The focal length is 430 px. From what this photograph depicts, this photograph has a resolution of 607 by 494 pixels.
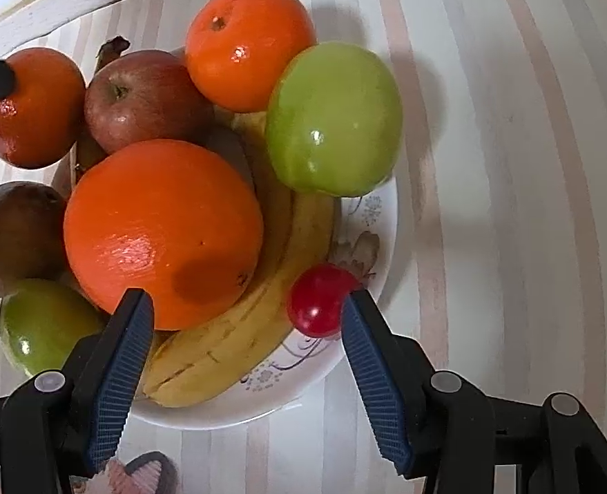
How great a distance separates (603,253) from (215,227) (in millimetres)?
182

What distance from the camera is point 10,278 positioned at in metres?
0.173

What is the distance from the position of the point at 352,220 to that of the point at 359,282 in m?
0.035

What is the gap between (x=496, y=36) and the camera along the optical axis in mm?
208

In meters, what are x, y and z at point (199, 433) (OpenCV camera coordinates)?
(-0.052, 0.102, 0.210)

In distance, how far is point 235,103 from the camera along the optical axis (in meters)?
0.180

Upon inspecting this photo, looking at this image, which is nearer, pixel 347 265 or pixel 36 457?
pixel 36 457

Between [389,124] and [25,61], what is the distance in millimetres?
165

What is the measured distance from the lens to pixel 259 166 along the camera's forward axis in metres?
0.193

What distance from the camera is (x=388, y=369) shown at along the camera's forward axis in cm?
9.1

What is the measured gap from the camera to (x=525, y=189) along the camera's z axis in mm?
191

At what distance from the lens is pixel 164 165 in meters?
0.143

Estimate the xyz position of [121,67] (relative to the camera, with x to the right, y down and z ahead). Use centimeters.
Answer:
(-8.5, -8.4, 17.5)

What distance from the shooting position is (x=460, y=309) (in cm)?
19.0

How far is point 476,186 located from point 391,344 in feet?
0.423

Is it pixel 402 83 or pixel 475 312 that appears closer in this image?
pixel 475 312

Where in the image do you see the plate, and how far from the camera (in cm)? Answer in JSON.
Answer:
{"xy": [379, 227], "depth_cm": 18.0}
